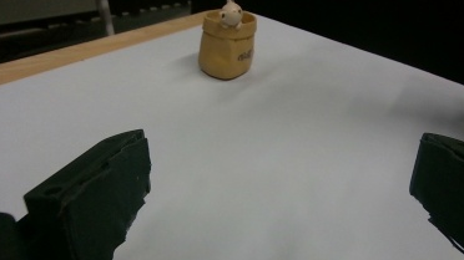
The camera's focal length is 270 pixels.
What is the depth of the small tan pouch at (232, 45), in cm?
38.1
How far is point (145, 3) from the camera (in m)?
2.492
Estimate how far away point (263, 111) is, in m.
0.343
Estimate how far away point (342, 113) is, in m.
0.363
